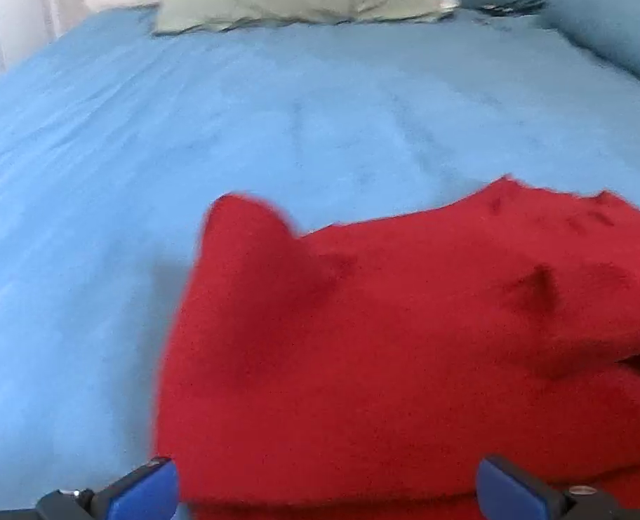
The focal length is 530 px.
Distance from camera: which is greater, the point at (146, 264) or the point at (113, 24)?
The point at (113, 24)
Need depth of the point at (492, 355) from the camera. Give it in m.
0.226 m
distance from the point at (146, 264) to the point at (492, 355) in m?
0.207 m
